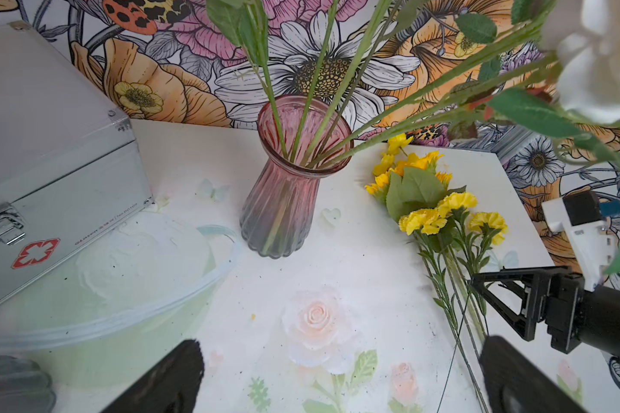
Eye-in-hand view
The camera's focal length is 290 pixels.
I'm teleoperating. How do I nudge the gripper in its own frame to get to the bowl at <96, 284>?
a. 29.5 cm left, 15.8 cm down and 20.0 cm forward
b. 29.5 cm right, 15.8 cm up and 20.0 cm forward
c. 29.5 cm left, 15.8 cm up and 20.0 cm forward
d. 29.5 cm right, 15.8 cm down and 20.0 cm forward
a.
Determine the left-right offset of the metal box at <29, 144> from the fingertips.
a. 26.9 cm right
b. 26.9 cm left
b.
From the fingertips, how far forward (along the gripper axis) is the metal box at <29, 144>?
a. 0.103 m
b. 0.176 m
b.
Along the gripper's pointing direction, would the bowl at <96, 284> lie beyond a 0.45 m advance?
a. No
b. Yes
a.
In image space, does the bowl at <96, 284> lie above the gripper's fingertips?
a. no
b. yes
b.
